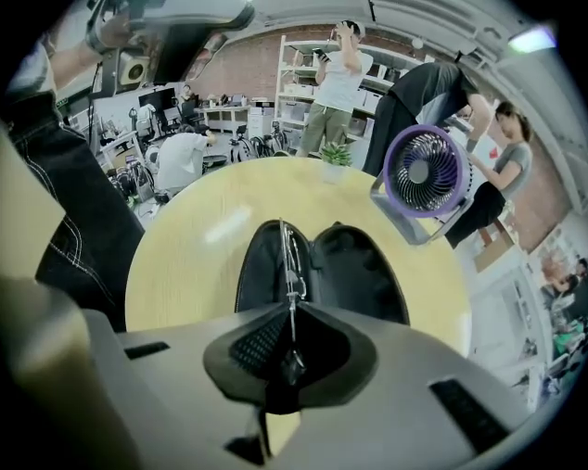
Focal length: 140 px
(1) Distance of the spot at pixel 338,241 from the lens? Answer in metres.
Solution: Somewhere near 0.166 m.
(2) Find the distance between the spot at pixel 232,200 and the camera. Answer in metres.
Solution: 0.227 m.
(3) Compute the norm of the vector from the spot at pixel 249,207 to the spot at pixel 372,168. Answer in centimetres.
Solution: I'd say 78.4 cm.
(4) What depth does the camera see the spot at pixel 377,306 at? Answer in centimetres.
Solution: Looks like 11.5 cm.
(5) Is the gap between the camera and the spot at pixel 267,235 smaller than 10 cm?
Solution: Nope.
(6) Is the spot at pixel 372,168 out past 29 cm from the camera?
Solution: Yep.
